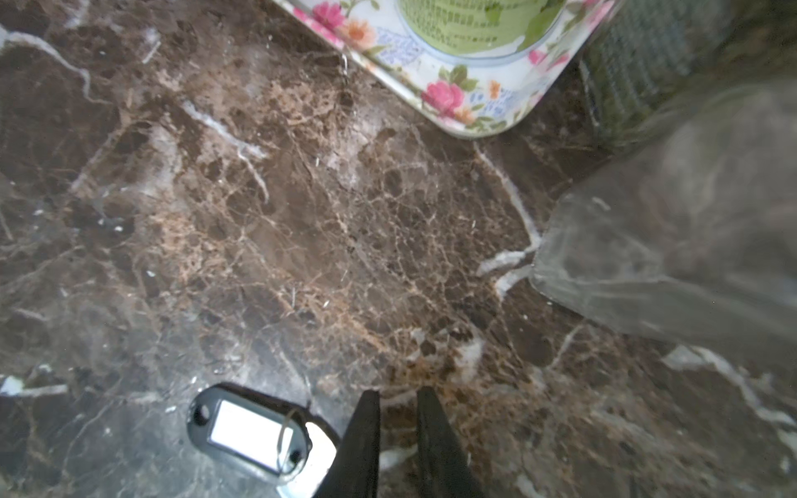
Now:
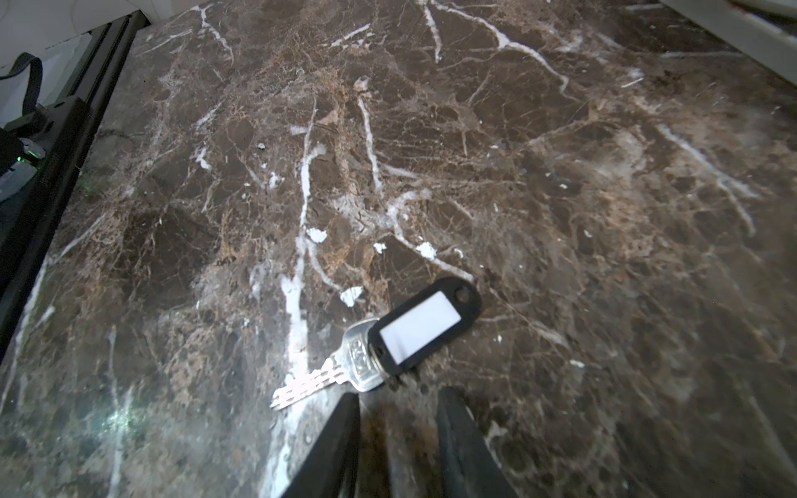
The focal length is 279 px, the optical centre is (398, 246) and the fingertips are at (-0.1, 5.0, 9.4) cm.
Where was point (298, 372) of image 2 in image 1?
out of view
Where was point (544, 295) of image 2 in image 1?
[131, 362]
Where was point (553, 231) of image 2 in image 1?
[122, 288]
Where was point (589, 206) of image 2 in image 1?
[145, 240]
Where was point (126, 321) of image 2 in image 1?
out of view
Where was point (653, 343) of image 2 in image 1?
[218, 351]
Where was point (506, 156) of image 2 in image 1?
[54, 219]
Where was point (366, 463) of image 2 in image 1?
out of view
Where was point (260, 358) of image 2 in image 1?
out of view
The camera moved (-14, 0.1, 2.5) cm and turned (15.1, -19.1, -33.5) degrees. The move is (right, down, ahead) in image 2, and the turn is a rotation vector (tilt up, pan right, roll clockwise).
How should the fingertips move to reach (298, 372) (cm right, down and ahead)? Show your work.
Same point in image 1: out of view, so can't triangulate
Depth ≈ 11.5 cm
Right of the camera ≈ -4.1 cm
Down from the camera ≈ 4.9 cm
From the fingertips = (right, down, depth) - fingertips = (-4.1, 4.9, 11.5) - (-0.1, 5.0, 9.4) = (-4.0, -0.1, 2.1) cm
Between the fingers? no
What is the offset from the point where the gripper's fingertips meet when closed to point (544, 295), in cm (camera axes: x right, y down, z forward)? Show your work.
Same point in image 1: (131, 362)
Lens distortion: small
With the camera's turn undone = (131, 362) rotated by (-15.1, 19.1, 33.5) degrees = (224, 291)
Shift in x = 224 - 544 = -320 px
Pixels from centre = 224 - 398 = -174 px
Depth = (focal length · move right - pixels from centre · move ahead) / shift = (279 · (-14) - (-174) · 2.5) / (-320) = (-3906 - (-435)) / (-320) = -3471 / (-320) = 10.8 cm
Right of the camera = (x - centre x) · depth / focal length = (544 - 398) · 10.8 / 279 = 5.7 cm
Down from the camera = (y - centre y) · depth / focal length = (295 - 246) · 10.8 / 279 = 1.9 cm
From the fingertips = (right, down, depth) - fingertips = (5.7, 1.9, 10.8) - (-0.1, 5.0, 9.4) = (5.8, -3.1, 1.4) cm
Between the fingers? no
